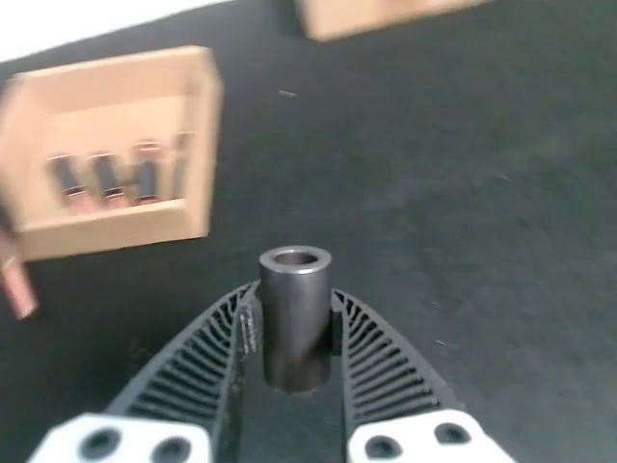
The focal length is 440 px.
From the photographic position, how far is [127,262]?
31.8 cm

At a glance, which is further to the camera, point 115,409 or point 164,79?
point 164,79

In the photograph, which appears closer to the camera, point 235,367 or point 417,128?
point 235,367

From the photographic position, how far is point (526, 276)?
0.27 metres

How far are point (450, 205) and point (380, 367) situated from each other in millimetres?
221

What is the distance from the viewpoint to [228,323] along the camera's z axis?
113 millimetres

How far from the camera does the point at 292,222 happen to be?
310mm

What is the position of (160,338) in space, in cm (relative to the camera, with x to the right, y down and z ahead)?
(-9.2, 7.3, 28.4)

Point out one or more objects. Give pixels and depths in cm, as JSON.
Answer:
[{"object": "dark sleeve", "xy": [294, 317], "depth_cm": 11.8}]

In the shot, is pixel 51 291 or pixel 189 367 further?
pixel 51 291

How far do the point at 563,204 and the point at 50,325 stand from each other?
0.35 metres

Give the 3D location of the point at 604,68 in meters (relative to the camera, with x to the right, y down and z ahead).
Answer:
(0.234, -0.122, 0.339)

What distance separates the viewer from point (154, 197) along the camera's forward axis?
1.039ft

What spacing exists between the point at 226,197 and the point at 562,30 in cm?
31.2

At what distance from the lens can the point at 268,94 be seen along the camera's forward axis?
377 millimetres

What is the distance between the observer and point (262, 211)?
1.043 feet

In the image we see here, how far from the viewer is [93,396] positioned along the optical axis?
27.3 cm

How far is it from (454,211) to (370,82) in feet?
0.46
